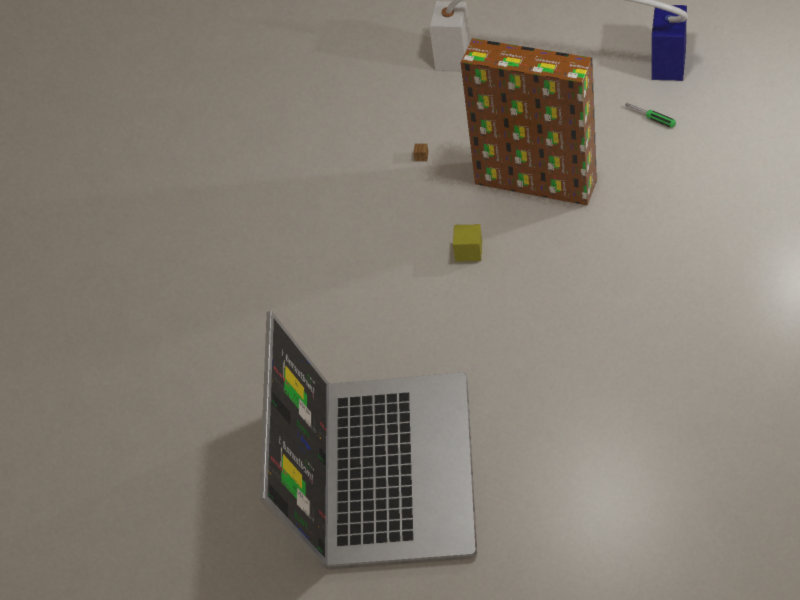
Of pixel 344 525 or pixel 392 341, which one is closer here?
pixel 344 525

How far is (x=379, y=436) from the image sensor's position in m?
2.535

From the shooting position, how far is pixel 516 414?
254.7 centimetres

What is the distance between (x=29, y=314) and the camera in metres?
2.788

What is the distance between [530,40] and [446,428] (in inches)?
34.28

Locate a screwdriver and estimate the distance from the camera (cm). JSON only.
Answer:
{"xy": [655, 116], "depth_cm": 288.6}

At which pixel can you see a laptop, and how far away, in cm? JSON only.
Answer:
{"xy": [366, 462], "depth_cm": 250.8}

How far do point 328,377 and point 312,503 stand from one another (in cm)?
27.8

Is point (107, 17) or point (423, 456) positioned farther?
point (107, 17)

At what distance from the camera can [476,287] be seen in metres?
2.713

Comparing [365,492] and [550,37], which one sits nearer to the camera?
[365,492]

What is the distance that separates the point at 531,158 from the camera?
2753 millimetres

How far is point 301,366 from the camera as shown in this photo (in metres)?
2.520

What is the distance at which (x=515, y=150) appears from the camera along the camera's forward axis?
2751mm

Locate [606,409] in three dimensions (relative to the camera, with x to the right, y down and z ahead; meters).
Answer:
(0.312, 0.166, 2.534)

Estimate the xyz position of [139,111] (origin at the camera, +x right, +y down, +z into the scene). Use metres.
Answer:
(-0.477, -0.345, 3.066)

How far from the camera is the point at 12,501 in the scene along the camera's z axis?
8.381 feet

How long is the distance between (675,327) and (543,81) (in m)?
0.435

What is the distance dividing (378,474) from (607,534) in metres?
0.351
